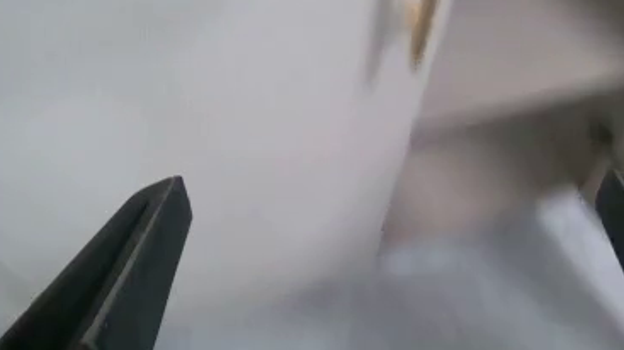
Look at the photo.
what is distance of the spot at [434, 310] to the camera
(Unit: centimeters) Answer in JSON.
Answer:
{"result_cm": 87.5}
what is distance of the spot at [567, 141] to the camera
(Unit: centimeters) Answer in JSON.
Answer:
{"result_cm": 87.5}
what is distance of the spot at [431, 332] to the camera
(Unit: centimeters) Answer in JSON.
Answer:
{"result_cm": 85.7}
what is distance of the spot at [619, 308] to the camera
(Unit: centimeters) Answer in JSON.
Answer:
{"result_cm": 90.6}
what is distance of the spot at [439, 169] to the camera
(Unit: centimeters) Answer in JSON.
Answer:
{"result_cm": 92.9}
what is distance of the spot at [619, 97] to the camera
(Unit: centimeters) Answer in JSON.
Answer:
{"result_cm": 76.2}
